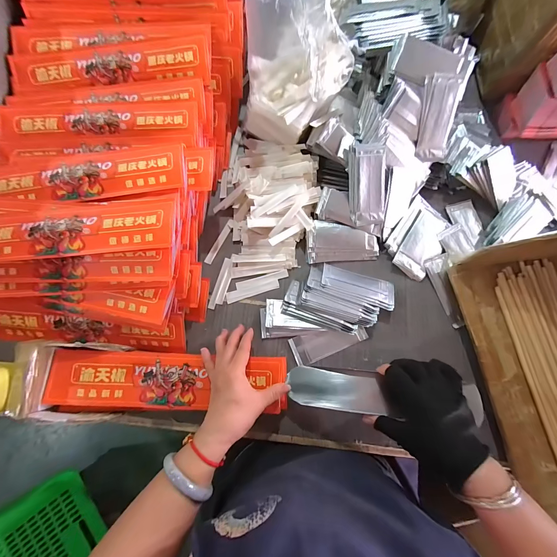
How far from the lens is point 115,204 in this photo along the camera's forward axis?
0.400 m

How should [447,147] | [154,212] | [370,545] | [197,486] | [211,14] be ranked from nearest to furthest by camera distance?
1. [370,545]
2. [197,486]
3. [154,212]
4. [211,14]
5. [447,147]

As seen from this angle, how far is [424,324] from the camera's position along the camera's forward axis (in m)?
0.449

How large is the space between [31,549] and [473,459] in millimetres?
1394

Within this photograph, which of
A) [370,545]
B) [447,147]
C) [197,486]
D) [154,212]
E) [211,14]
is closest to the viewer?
[370,545]

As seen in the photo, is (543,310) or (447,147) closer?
(543,310)

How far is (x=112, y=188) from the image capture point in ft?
1.324

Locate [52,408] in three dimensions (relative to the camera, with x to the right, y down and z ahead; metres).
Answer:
(-0.335, 0.193, 0.398)

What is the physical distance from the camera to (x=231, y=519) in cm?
24.0

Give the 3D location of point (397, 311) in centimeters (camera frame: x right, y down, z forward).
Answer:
(20.0, 5.6, 45.3)

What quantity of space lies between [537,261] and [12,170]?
0.869 meters

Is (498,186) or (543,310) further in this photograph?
(498,186)

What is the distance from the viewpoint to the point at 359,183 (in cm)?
44.4

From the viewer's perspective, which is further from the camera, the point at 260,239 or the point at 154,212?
the point at 260,239

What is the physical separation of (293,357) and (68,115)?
21.21 inches

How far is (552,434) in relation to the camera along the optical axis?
1.277ft

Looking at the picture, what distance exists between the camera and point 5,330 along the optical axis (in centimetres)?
43.9

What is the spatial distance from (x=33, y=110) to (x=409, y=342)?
729 millimetres

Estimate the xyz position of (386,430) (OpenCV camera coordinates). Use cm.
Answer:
(13.5, 19.1, 33.7)

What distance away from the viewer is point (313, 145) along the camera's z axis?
46.5 centimetres

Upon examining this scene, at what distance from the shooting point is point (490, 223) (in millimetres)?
485

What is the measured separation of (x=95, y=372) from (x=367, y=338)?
0.420 meters

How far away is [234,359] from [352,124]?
0.456m
